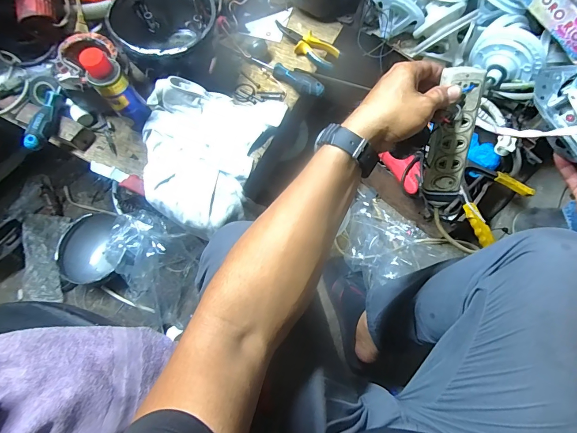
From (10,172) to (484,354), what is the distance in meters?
1.240

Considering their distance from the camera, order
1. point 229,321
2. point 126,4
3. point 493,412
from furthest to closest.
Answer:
point 126,4 → point 493,412 → point 229,321

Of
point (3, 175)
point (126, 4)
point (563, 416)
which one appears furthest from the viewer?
point (3, 175)

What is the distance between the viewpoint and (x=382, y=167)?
32.53 inches

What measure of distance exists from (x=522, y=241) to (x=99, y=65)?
63.5 cm

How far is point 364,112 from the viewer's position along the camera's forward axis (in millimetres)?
333

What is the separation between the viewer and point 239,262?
32.7 centimetres

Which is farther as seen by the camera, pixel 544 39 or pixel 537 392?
pixel 544 39

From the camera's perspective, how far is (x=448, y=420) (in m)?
0.436

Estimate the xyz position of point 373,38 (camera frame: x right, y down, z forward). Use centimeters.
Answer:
(21.3, -44.5, 79.5)

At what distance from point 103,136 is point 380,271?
0.632 meters

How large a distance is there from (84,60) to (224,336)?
45.6 cm

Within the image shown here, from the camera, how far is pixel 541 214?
820mm

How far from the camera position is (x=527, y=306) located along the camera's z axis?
366 millimetres

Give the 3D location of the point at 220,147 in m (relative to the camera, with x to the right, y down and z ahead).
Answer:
(-0.121, -0.128, 0.605)

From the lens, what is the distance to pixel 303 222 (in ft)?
1.081

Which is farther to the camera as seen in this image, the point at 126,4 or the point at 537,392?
the point at 126,4

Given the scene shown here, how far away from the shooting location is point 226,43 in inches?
26.75

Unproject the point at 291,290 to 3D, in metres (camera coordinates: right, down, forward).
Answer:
(0.004, 0.072, 0.328)

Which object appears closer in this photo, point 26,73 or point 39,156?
point 26,73

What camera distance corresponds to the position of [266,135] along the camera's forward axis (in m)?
0.616

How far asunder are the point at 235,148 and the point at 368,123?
330 millimetres

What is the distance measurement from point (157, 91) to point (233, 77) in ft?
0.490
